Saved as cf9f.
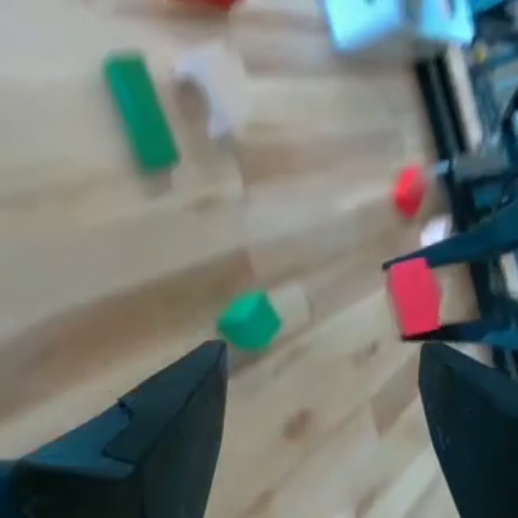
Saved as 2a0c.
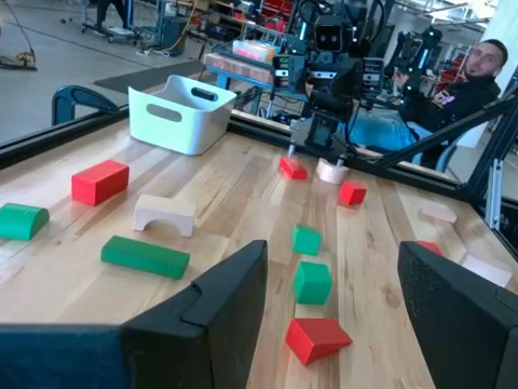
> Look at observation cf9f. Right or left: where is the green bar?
left
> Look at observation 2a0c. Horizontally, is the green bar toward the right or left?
left
